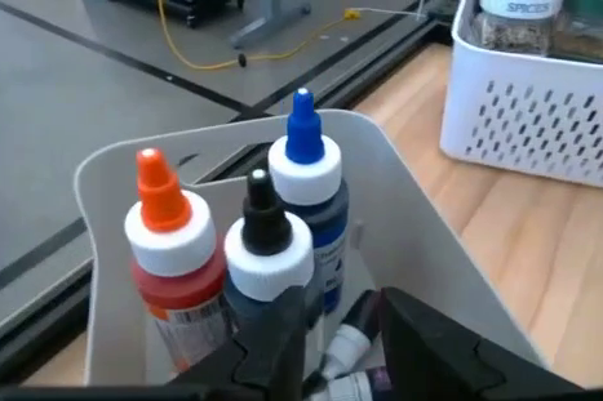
Toward the small white-capped bottle @ [349, 393], the grey bin @ [408, 194] must move in the image in this vertical direction: down.
Horizontal side of the fingertips where the grey bin @ [408, 194] appears: right
